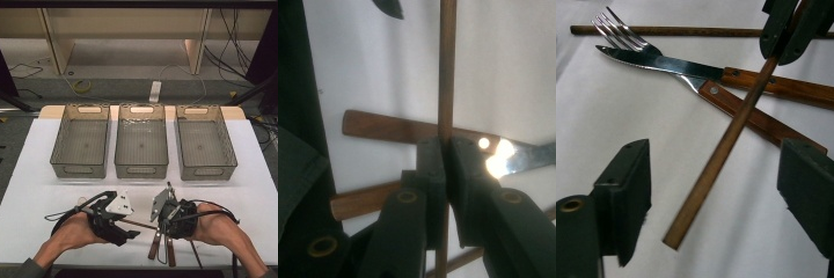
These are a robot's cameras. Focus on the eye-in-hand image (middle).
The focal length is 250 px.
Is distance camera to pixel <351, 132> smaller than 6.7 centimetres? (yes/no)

no

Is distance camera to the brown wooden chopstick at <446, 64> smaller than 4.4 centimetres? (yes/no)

no

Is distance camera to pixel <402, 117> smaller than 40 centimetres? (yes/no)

yes

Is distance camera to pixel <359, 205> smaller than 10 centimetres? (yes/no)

no

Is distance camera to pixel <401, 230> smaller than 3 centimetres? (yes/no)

no

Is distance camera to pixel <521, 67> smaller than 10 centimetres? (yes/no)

no

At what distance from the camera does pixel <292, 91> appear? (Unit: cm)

22.4 centimetres

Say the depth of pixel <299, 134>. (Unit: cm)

22.2 centimetres

